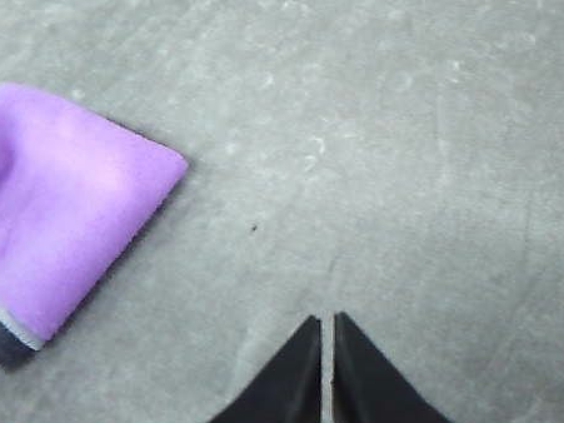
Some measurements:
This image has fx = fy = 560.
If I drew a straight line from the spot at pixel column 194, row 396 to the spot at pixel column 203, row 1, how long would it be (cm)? 26.9 cm.
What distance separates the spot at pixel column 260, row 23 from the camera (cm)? 37.0 cm.
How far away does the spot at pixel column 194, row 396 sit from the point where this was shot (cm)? 25.3 cm.
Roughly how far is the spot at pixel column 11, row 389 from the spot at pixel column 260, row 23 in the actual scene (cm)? 25.2 cm.
